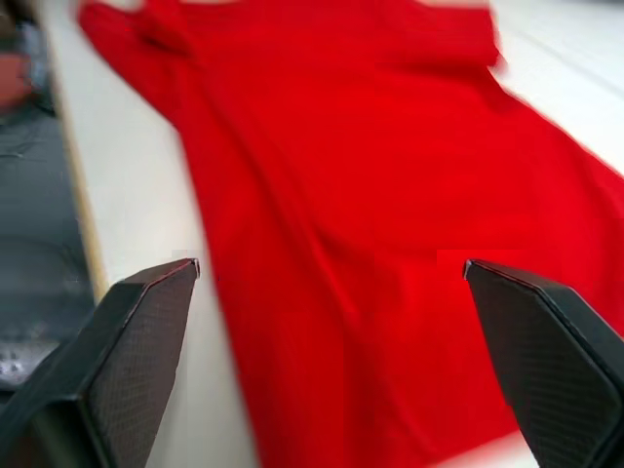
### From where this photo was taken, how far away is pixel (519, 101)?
Approx. 28.6 centimeters

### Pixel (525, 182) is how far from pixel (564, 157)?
Approx. 4.1 centimeters

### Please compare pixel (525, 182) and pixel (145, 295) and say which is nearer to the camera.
Pixel (145, 295)

